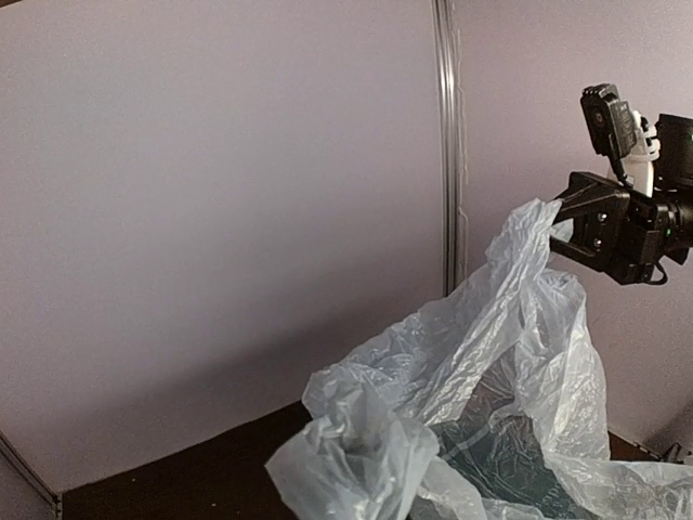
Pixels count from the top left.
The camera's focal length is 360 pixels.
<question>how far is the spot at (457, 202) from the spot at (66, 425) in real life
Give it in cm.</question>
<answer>About 105.4 cm</answer>
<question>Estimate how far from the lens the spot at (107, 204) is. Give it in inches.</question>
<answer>About 19.8 in</answer>
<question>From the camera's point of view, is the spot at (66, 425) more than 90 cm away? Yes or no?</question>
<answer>No</answer>
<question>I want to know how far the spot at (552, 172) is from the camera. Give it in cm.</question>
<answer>About 66.4 cm</answer>
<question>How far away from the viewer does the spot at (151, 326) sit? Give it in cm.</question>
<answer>About 60.3 cm</answer>
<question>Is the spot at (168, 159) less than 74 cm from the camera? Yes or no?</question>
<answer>Yes</answer>
